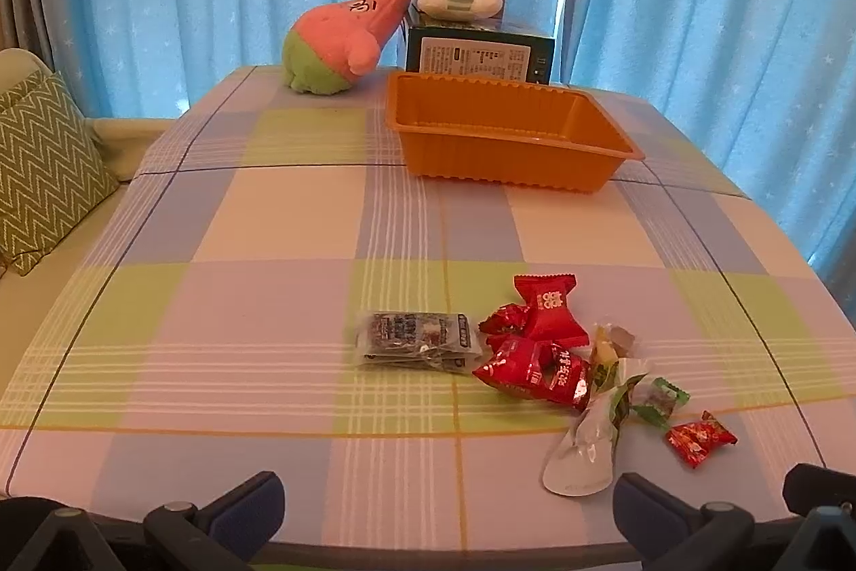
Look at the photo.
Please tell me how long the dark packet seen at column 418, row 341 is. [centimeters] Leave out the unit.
7.5
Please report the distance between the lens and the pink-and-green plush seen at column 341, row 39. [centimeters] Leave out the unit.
61.9
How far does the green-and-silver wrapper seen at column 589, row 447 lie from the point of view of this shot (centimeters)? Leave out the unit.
29.9
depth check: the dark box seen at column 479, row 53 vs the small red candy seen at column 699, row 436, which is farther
dark box
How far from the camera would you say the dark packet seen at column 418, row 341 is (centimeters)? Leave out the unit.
33.6
